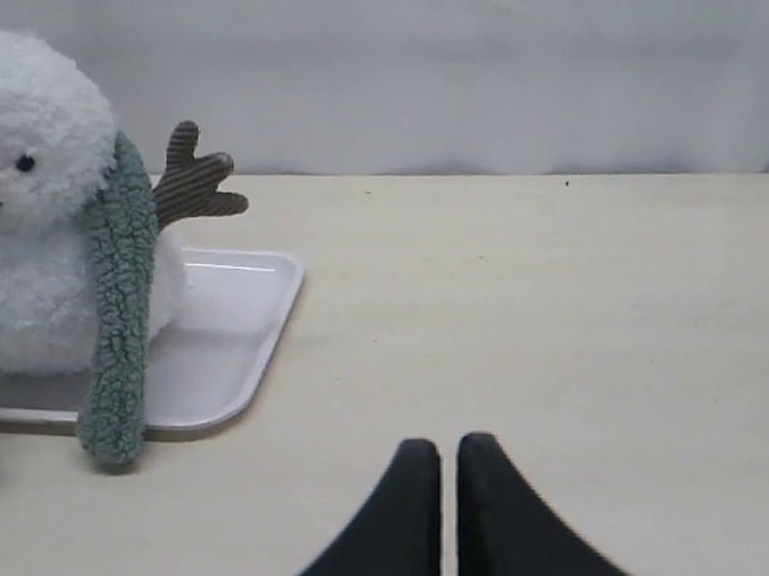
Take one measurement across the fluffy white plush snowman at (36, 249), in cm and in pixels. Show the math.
Actual size ~ 17.4 cm
Edges: (36, 38), (36, 374)
Size in the image = 374 - 38 = 336 px
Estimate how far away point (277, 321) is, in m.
0.475
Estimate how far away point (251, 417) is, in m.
0.402
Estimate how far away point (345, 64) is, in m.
0.644
